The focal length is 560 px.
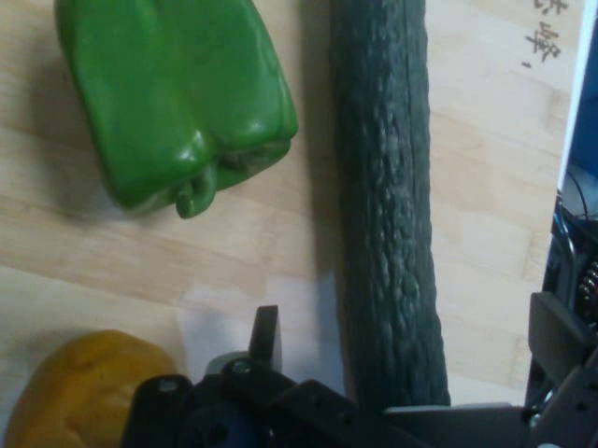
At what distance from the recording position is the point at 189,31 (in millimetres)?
173

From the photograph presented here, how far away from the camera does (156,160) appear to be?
167 millimetres

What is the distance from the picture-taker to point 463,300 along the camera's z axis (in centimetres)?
25.3

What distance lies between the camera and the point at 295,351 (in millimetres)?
230

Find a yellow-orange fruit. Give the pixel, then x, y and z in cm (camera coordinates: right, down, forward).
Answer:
[83, 397], at (-6.3, 5.1, 16.6)

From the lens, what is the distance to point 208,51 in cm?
17.3

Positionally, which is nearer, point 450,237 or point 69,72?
point 69,72

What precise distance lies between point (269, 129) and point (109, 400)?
0.094 meters

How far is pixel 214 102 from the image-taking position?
0.563 feet

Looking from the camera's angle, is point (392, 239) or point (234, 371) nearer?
point (234, 371)

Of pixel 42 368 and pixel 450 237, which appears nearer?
pixel 42 368

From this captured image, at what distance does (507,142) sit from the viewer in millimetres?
269

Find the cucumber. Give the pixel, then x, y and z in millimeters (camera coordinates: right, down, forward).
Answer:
(383, 186), at (32, -14, 215)

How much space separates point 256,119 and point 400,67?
0.073 meters

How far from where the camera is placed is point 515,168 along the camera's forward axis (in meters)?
0.268

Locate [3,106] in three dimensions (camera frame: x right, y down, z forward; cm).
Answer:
(-10.9, -4.3, 21.0)

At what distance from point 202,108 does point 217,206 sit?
0.063m

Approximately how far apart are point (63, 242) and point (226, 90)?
0.292 ft

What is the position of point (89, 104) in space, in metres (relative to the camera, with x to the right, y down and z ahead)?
(-0.061, -0.035, 0.165)
